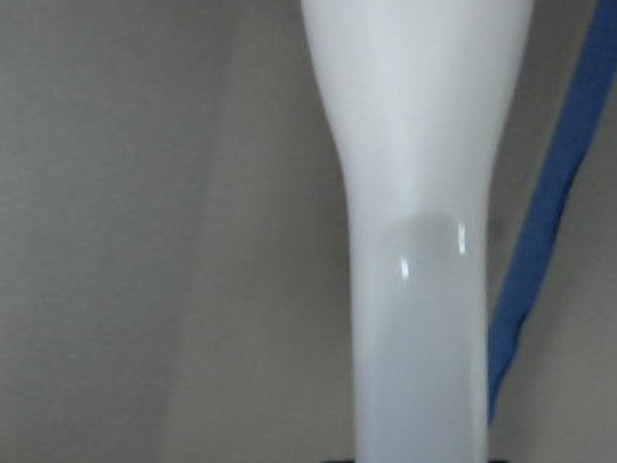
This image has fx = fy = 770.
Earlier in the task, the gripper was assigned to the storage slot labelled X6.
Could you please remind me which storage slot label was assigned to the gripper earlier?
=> The gripper was assigned to storage slot X6.
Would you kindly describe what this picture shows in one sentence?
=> A glossy white object with a narrow, handle-like part that widens toward the top is seen close up over a plain greyish surface, with a blue strip to its right.
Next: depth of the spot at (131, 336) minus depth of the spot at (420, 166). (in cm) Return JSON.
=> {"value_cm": 6.1}
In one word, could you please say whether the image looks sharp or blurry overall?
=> Blurry
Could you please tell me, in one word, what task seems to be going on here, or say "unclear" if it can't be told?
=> Unclear
